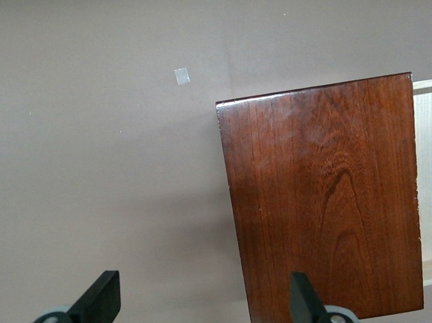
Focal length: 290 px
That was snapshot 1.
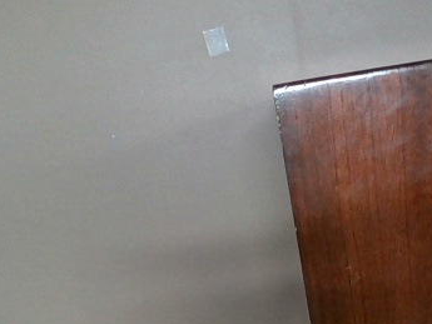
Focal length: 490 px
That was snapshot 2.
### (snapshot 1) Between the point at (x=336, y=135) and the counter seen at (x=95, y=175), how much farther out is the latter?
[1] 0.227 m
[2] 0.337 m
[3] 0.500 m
[1]

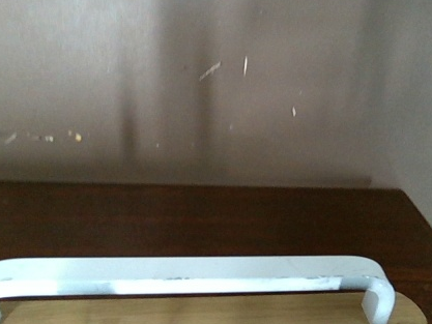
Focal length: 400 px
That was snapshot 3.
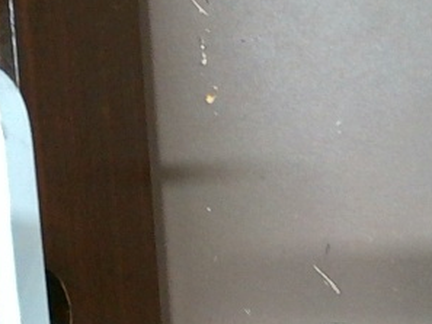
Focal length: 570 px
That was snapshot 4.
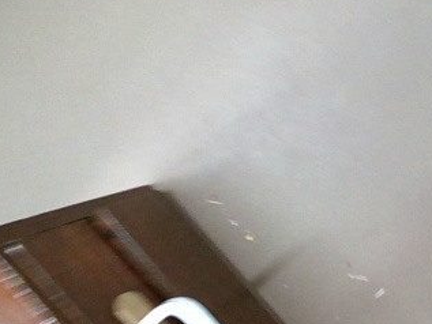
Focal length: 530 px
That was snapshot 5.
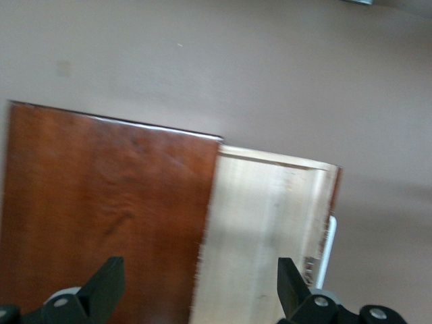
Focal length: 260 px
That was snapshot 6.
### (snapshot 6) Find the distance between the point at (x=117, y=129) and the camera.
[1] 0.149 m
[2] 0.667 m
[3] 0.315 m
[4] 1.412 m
[3]

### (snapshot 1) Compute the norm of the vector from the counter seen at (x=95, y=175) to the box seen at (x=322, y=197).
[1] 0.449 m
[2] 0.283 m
[1]

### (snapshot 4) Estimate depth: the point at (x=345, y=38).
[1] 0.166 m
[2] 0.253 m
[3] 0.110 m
[2]

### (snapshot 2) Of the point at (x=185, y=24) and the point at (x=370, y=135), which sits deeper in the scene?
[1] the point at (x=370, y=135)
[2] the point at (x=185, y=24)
[2]

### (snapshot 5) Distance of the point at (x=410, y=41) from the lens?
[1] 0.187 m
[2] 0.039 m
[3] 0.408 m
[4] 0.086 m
[3]

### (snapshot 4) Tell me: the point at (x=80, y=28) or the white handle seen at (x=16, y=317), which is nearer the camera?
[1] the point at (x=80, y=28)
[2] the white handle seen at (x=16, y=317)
[2]

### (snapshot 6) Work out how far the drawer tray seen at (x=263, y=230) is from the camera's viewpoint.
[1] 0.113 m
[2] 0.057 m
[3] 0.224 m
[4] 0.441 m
[4]

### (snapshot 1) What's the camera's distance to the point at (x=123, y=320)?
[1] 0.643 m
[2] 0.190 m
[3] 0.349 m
[1]

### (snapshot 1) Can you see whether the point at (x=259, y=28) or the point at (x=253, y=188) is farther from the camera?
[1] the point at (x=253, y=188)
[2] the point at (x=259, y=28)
[2]

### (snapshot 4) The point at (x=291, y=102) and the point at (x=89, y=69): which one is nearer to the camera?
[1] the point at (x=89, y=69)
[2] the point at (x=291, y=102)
[1]

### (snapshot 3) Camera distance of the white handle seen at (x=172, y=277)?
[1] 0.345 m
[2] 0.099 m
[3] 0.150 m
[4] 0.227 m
[3]

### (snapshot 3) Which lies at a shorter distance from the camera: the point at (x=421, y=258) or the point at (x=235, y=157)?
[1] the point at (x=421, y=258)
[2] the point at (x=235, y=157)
[1]

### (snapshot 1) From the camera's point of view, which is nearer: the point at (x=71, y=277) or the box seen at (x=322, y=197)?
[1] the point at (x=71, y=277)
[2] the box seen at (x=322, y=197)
[2]

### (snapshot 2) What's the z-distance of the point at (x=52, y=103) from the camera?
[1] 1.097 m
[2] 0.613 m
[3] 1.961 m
[2]

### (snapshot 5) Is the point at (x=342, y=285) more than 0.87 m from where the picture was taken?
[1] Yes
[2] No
[2]

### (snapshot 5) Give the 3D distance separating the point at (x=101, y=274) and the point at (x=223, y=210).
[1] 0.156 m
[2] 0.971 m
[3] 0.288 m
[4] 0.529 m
[1]

